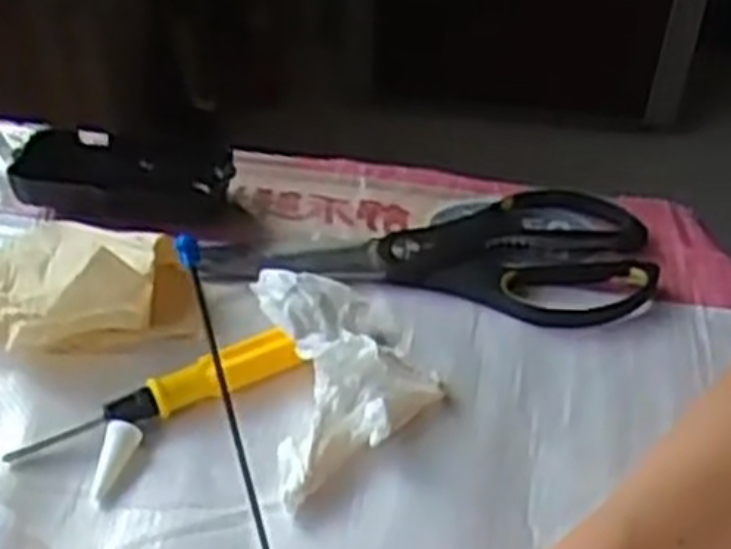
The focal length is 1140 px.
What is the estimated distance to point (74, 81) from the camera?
6.007 ft

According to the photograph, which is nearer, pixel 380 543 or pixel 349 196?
pixel 380 543

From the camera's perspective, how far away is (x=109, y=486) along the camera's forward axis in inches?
18.36

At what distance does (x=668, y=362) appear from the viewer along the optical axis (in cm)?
52.9

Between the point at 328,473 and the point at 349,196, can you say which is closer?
the point at 328,473

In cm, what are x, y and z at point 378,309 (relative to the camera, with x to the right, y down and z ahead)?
(0.6, 1.7, 54.1)

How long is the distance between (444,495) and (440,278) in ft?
0.416

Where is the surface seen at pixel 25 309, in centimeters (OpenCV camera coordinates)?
(-15.1, 1.6, 50.5)

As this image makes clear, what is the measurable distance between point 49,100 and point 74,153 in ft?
4.446

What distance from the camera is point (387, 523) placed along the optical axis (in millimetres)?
456

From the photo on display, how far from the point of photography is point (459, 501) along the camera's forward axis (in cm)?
46.7

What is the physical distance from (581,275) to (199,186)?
0.667 feet

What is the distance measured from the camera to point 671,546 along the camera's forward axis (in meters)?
0.381

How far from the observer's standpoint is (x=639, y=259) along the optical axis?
0.580m

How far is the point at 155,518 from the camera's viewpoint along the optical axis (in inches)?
17.92

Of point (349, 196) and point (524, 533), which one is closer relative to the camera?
point (524, 533)

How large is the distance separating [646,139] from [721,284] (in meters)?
1.732

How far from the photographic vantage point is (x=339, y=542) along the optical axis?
1.471 ft

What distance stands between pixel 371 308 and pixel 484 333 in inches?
2.14

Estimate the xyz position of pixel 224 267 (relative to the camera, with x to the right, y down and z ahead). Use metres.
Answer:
(-0.070, -0.003, 0.565)

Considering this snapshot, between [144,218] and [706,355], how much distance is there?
28.4 centimetres
